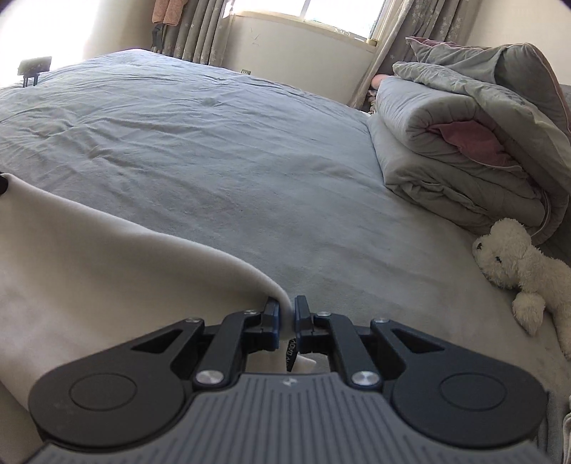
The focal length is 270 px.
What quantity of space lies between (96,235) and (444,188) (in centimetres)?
54.8

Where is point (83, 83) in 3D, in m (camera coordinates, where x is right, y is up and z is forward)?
(-0.670, 0.502, 0.563)

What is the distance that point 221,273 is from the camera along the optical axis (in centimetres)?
14.4

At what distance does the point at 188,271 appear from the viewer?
14.6cm

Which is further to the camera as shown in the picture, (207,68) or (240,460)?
(207,68)

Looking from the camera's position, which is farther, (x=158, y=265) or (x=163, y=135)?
(x=163, y=135)

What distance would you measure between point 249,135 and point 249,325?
45.6 cm

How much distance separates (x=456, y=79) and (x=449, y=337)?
543 mm

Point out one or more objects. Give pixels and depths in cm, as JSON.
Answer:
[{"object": "garment", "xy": [107, 264], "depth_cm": 14.8}]

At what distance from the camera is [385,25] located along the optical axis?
154.6 cm

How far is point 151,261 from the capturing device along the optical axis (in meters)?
0.148

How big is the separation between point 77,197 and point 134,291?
0.180 meters

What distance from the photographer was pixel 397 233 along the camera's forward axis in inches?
14.33

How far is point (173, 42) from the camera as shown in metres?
1.808

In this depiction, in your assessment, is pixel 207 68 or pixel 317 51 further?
pixel 317 51

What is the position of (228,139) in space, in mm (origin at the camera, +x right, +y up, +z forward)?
(-106, 175, 447)

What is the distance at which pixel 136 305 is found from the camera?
0.147 metres

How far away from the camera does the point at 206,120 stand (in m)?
0.494
